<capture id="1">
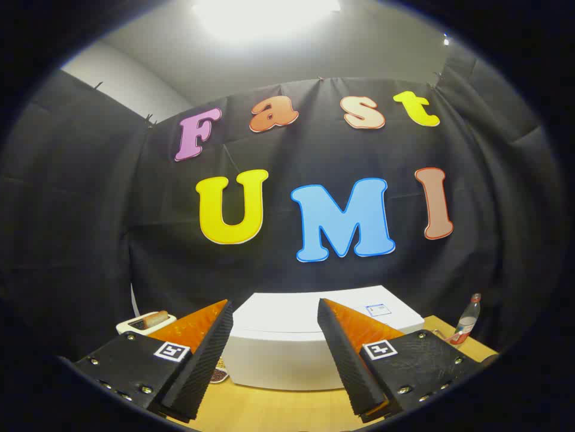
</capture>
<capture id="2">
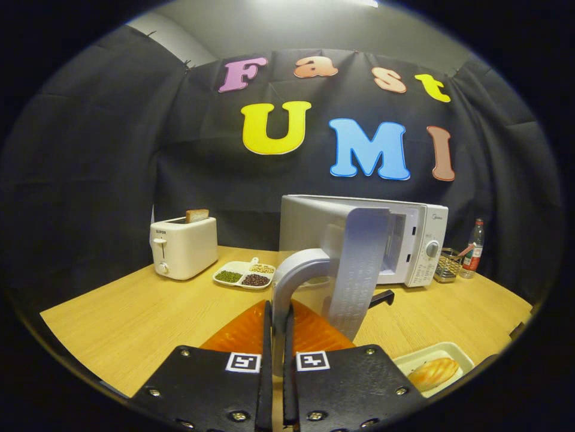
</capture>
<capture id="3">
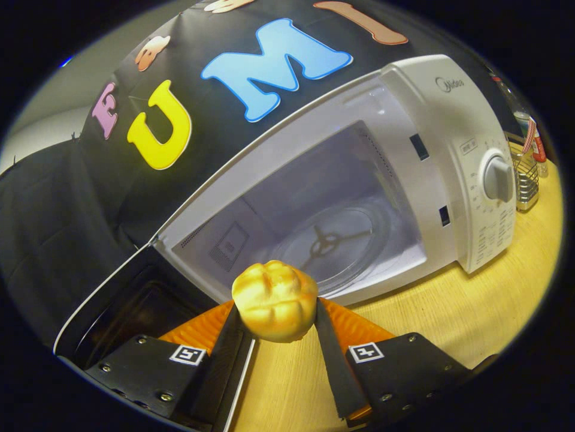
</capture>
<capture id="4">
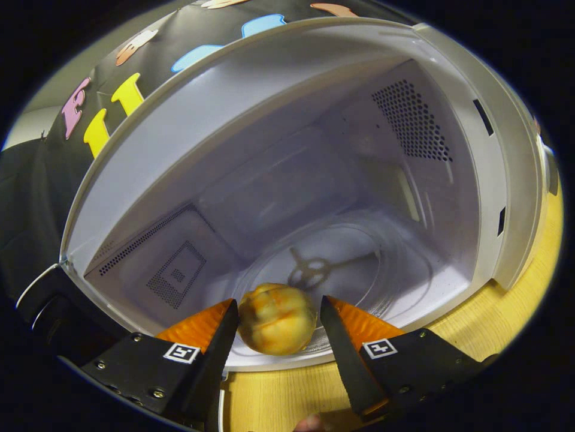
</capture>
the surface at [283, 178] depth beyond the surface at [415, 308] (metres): 0.162
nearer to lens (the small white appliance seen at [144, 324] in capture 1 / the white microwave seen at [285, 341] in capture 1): white microwave
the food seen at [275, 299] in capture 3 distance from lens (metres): 0.113
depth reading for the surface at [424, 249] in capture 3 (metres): 0.166
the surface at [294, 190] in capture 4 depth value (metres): 0.275
